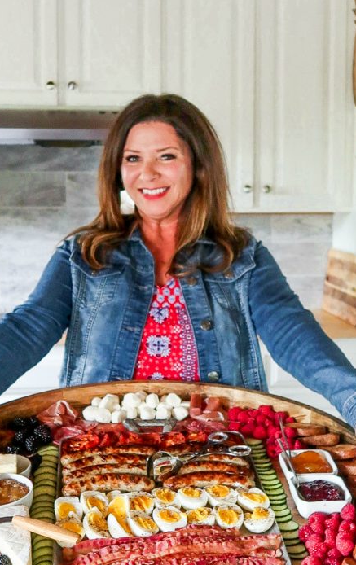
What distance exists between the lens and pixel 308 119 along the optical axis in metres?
3.62

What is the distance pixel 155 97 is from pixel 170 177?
26 cm

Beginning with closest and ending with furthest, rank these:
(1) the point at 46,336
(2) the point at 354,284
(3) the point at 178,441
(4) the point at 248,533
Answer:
(4) the point at 248,533 → (3) the point at 178,441 → (1) the point at 46,336 → (2) the point at 354,284

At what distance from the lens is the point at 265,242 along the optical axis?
4060 millimetres

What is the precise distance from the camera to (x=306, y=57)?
359 centimetres

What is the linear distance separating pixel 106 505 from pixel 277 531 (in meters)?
0.29

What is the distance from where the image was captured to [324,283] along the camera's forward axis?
13.4 ft

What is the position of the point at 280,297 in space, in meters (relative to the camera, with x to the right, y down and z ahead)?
(0.26, 0.04, 2.09)

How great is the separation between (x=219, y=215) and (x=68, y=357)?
56cm

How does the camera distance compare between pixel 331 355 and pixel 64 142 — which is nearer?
pixel 331 355

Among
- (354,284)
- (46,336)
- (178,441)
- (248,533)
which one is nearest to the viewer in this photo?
(248,533)

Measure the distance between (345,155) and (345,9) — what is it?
622mm

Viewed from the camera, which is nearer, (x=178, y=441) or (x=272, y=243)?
(x=178, y=441)

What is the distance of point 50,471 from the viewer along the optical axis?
1.56 meters

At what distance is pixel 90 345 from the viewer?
215 centimetres

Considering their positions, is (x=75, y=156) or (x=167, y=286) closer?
(x=167, y=286)

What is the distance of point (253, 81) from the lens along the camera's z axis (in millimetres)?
3549

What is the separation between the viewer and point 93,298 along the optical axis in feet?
7.04

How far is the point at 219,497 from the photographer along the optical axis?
143 centimetres

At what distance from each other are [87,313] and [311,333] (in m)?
0.61

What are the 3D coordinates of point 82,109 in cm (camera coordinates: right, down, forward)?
(-40, -73, 345)

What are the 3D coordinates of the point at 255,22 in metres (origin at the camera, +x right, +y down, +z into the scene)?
(0.33, -1.11, 3.54)

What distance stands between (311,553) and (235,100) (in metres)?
2.62
